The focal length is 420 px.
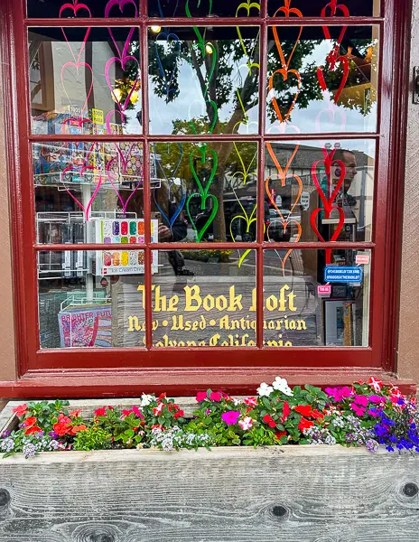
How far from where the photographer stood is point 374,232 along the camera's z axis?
2383mm

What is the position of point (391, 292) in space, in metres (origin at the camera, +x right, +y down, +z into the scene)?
(1.02, 0.12, 2.35)

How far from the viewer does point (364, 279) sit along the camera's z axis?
2.46 meters

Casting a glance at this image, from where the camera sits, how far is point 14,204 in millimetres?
2299

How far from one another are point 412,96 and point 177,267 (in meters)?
1.56

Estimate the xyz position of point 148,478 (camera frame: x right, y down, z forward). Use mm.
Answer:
(-272, 926, 1874)

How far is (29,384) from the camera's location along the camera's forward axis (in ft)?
7.63

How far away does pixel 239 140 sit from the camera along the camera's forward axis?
245 centimetres

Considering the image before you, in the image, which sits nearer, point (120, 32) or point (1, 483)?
point (1, 483)

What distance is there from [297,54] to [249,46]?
0.29 meters

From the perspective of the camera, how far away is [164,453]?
6.29ft

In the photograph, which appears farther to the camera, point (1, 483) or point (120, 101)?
point (120, 101)

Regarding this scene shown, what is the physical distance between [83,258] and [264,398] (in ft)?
4.30

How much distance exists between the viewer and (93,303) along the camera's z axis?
8.63 feet

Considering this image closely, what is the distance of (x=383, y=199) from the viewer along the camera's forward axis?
92.6 inches

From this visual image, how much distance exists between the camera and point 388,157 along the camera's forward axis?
2.33 meters

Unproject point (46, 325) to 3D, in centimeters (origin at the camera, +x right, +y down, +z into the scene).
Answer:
(-96, 32, 248)

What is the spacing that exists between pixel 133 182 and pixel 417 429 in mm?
1989

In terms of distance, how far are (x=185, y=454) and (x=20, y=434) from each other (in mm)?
814

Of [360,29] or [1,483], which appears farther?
[360,29]

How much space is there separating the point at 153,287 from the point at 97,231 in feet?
1.55
